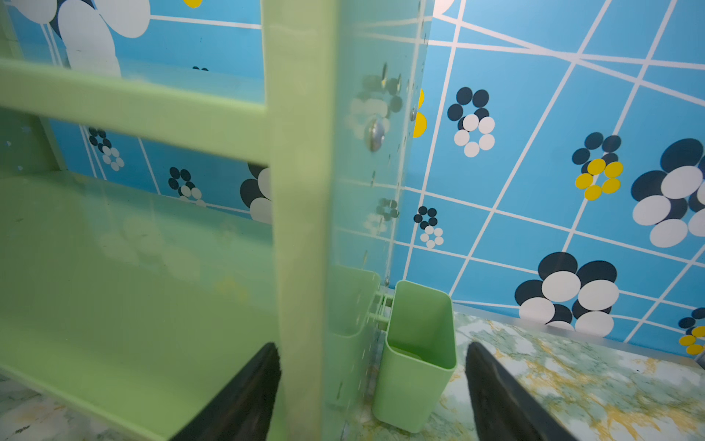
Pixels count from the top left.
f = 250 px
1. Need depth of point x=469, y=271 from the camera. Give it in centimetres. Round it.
The depth is 42 centimetres.
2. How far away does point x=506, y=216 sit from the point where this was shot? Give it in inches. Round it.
I'd say 15 inches.
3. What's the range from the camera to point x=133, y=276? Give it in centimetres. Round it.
Roughly 20 centimetres.
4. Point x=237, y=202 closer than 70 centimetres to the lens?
yes
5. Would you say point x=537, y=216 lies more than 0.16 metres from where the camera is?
yes
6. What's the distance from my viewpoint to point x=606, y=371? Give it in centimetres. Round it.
About 33 centimetres.
